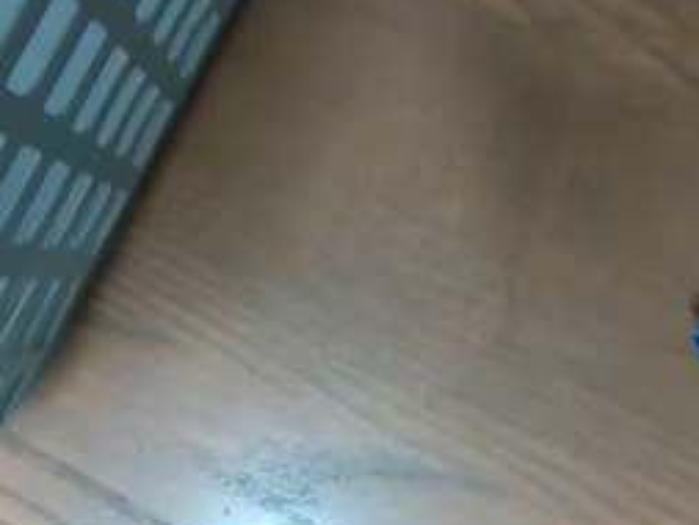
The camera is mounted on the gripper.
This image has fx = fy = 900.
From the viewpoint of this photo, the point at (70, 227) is 319 mm away.
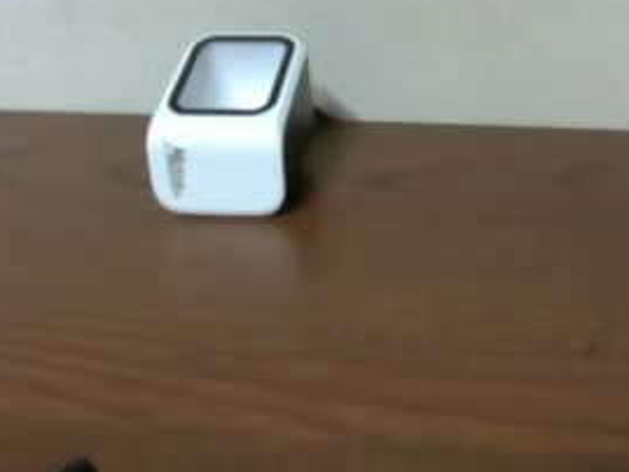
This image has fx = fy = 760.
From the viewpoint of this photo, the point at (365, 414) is 336 mm away.
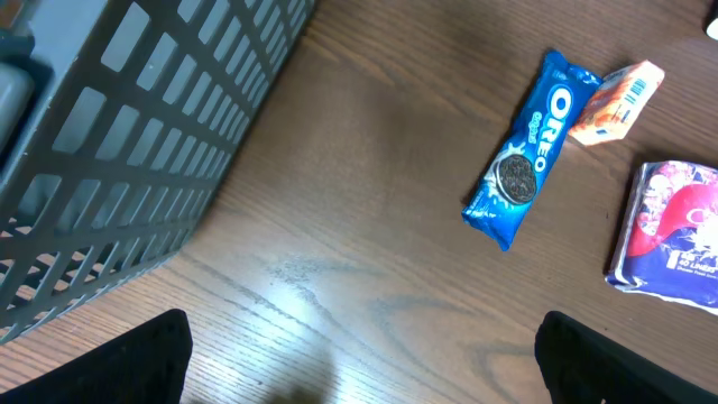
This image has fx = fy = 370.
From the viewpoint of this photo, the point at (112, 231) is 203 mm away.
